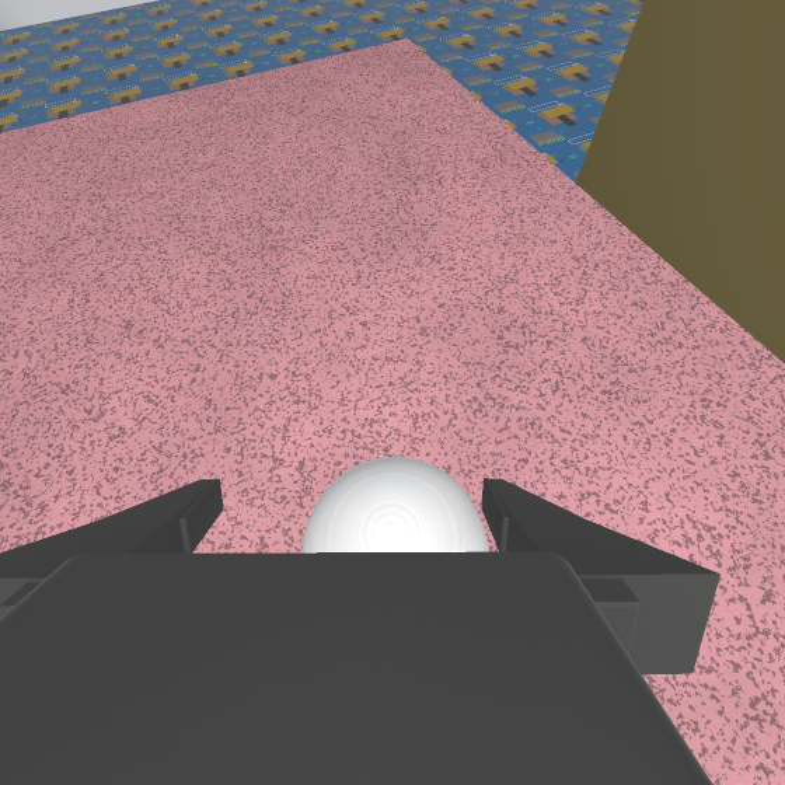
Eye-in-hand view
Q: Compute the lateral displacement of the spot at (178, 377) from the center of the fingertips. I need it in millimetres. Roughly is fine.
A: 93 millimeters left
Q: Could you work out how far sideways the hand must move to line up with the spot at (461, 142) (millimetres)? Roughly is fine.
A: 66 millimeters right
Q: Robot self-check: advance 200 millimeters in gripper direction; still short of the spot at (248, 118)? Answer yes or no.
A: yes
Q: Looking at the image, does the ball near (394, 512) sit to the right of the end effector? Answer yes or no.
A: yes
